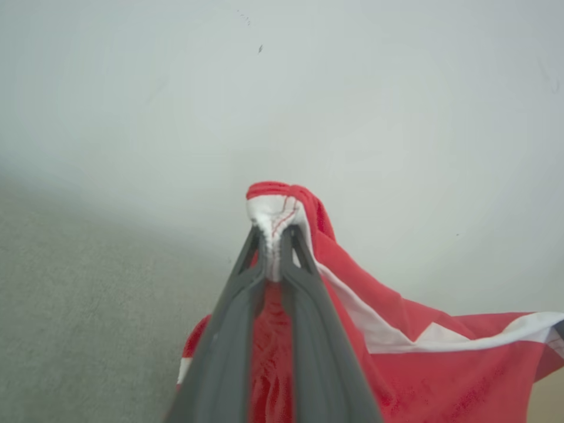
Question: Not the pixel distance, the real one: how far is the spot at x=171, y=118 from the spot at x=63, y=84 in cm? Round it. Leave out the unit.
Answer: 13

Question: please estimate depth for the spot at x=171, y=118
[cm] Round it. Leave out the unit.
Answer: 39

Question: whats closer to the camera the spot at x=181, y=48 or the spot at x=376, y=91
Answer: spot at x=181, y=48

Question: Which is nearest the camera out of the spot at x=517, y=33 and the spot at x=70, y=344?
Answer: spot at x=70, y=344

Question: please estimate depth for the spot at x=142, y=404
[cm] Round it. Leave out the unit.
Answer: 19

